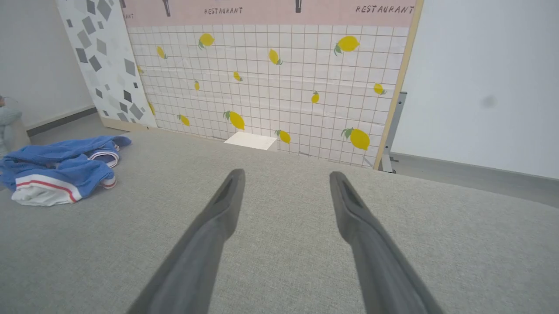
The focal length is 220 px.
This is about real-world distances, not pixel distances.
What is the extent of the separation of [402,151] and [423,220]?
65.9cm

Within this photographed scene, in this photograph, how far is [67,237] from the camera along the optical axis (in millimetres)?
267

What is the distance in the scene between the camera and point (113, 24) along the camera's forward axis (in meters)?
0.94

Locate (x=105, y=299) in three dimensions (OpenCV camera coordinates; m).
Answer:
(-0.169, 0.140, 0.202)

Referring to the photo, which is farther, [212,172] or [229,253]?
[212,172]

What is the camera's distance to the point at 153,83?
1036mm

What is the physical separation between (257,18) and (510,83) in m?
0.84

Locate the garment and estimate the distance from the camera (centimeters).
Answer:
(56, 170), 30.8 centimeters

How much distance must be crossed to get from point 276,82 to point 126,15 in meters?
0.73

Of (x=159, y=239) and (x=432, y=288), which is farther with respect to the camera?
(x=159, y=239)

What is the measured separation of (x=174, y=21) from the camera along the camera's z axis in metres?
0.84

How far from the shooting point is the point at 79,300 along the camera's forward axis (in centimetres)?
20.1

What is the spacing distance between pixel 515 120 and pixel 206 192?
3.221 feet

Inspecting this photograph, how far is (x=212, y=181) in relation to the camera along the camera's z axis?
1.175 feet

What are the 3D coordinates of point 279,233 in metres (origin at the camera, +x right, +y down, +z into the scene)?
(0.000, 0.097, 0.270)

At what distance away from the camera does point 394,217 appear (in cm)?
29.9

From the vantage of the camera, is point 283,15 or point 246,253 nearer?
point 246,253

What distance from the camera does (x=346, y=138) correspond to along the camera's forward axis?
32.21 inches
